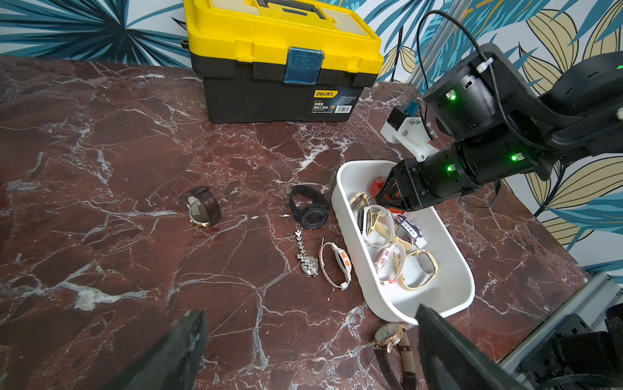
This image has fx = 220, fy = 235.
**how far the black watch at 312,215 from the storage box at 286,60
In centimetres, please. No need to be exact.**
approx. 25 cm

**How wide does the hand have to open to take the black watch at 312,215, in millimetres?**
approx. 84 mm

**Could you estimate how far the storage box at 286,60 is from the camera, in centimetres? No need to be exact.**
approx. 37 cm

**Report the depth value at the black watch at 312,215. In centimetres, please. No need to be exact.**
approx. 34 cm

